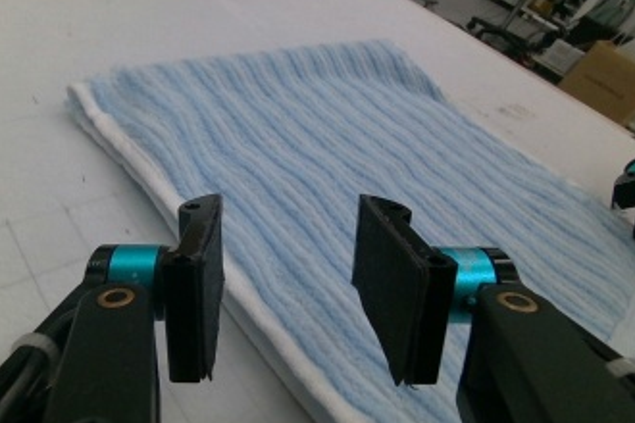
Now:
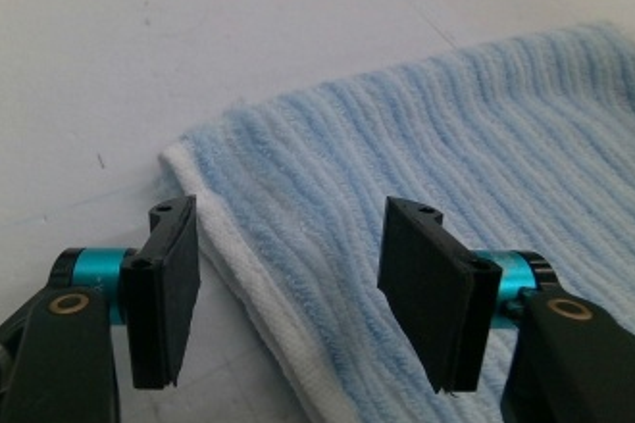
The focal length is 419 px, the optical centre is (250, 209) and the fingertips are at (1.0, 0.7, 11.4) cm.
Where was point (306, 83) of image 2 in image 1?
[169, 58]
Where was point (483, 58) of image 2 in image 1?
[295, 52]
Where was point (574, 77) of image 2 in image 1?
[363, 68]
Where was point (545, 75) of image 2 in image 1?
[343, 66]
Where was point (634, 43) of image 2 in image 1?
[400, 49]
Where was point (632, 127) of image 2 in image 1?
[404, 97]
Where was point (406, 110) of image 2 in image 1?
[238, 76]
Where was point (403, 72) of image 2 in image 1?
[236, 55]
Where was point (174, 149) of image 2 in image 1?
[78, 85]
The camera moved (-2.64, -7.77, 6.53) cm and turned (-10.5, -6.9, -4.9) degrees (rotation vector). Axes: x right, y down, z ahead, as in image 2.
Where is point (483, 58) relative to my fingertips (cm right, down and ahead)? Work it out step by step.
In image 1: (295, 52)
Lens distortion: small
Corrected for the turn = (295, 52) rotated by (10.5, 6.9, 4.9) degrees = (372, -41)
Parallax in x = 372 - 483 = -111 px
Pixels from centre = 372 - 250 = 122 px
Depth = (focal length · move right - pixels from centre · move ahead) / parallax = (419 · (-2.64) - 122 · 6.53) / (-111) = (-1106.16 - 796.66) / (-111) = -1902.82 / (-111) = 17.1 cm
Right of the camera ≈ 9.6 cm
Down from the camera ≈ -6.3 cm
From the fingertips = (right, down, depth) - fingertips = (9.6, -6.3, 17.1) - (1.0, 0.7, 11.4) = (8.6, -7.0, 5.7) cm
Between the fingers? no
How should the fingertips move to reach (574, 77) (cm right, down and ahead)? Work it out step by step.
In image 1: (363, 68)
Lens distortion: small
Corrected for the turn = (363, 68) rotated by (10.5, 6.9, 4.9) degrees = (449, -19)
Parallax in x = 449 - 574 = -125 px
Pixels from centre = 449 - 250 = 199 px
Depth = (focal length · move right - pixels from centre · move ahead) / parallax = (419 · (-2.64) - 199 · 6.53) / (-125) = (-1106.16 - 1299.47) / (-125) = -2405.63 / (-125) = 19.2 cm
Right of the camera ≈ 15.0 cm
Down from the camera ≈ -6.2 cm
From the fingertips = (right, down, depth) - fingertips = (15.0, -6.2, 19.2) - (1.0, 0.7, 11.4) = (14.0, -6.9, 7.8) cm
Between the fingers? no
